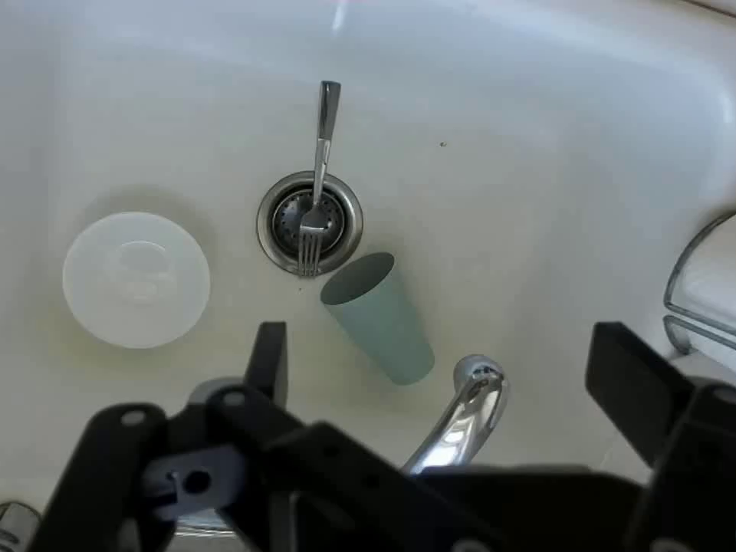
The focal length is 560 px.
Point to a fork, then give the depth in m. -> (323, 162), 0.575 m
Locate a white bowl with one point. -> (136, 280)
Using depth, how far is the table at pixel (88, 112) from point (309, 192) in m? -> I'd need a view that shows the table, and this one doesn't.
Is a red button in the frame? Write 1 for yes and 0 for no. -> 0
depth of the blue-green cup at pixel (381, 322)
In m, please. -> About 0.574 m.
